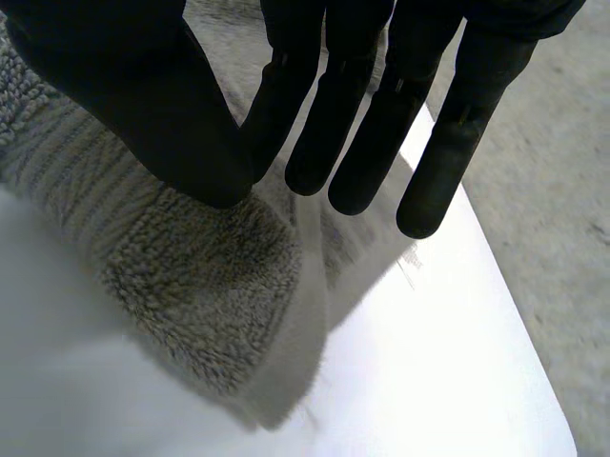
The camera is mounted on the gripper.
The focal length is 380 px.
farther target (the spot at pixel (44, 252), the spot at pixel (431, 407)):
the spot at pixel (431, 407)
